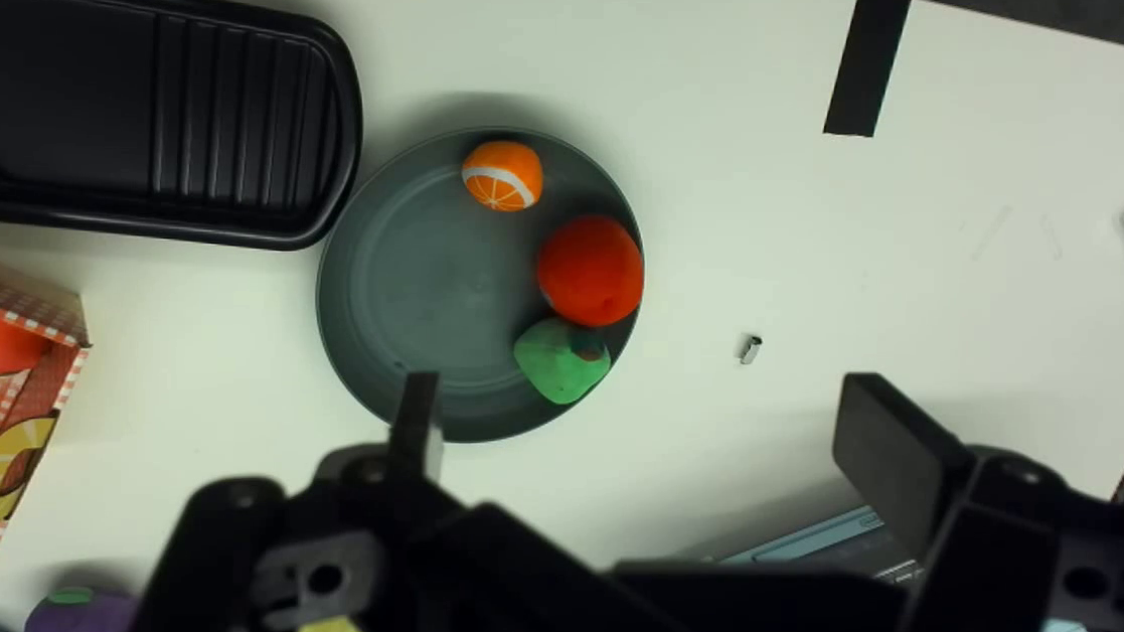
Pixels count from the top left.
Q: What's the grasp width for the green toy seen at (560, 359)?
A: Somewhere near 0.067m.
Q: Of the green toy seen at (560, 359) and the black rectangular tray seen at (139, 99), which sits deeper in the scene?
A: It would be the green toy.
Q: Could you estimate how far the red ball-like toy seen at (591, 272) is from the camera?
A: Roughly 0.514m from the viewpoint.
